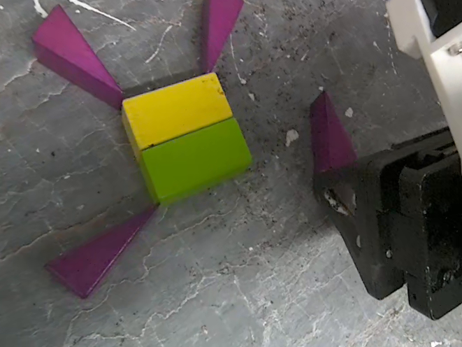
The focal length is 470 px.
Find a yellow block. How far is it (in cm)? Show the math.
Location: (184, 107)
Edges: (126, 130), (221, 90)
Apparent size = sqrt((221 - 126)^2 + (130 - 90)^2) = 103 px
Actual size: about 6.0 cm
Distance from the camera = focal length * actual size / apparent size = 470 * 6.0 / 103 = 27.4 cm
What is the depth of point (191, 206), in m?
0.292
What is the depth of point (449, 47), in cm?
20.4
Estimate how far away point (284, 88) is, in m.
0.338
